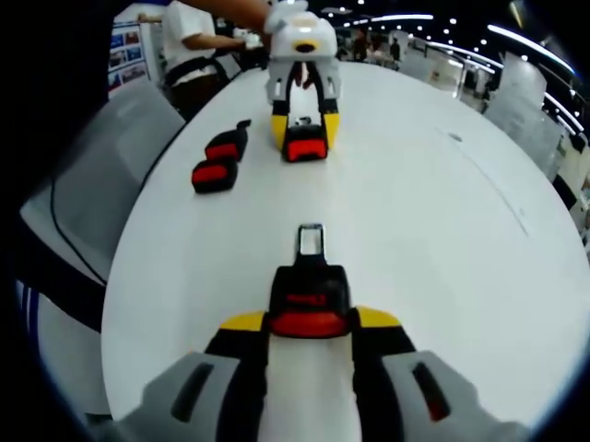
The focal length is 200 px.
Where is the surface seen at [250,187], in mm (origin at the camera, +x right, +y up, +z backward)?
(-58, 43, -209)

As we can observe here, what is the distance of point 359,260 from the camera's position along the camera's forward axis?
0.149 m

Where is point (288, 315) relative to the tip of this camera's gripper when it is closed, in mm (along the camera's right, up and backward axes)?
(-12, 13, 27)

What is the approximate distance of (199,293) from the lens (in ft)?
0.448

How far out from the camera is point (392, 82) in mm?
624

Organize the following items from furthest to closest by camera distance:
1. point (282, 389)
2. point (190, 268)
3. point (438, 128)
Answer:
point (438, 128) > point (190, 268) > point (282, 389)

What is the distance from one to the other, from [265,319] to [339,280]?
0.050 meters

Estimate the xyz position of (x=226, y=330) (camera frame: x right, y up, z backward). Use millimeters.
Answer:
(-36, -49, -78)

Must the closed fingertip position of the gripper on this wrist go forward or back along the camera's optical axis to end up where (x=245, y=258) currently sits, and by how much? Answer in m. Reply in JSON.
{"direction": "forward", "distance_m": 0.030}

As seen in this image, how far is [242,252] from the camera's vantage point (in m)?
0.159

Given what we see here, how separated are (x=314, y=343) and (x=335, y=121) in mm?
235

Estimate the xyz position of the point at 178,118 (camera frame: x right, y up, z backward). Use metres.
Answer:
(-0.328, 0.286, -0.380)

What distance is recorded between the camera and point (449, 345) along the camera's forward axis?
0.313 feet

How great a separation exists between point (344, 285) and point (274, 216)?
9.7 centimetres

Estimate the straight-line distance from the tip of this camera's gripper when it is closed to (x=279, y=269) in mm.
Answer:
38

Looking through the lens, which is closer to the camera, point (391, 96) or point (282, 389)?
point (282, 389)

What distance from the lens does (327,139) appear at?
0.735 feet

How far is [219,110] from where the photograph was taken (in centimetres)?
41.5

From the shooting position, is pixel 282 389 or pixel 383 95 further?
pixel 383 95

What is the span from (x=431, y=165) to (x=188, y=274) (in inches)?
12.75

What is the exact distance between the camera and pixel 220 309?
0.422ft

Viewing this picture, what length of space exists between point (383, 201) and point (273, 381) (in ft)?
0.609

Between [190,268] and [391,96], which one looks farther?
[391,96]

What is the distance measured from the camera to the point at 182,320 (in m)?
0.121

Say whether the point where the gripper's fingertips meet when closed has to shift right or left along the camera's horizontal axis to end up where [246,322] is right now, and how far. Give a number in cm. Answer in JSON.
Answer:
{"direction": "left", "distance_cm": 3.2}

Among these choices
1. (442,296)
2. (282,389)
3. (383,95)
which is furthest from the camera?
(383,95)

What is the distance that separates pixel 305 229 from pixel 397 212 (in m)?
0.094
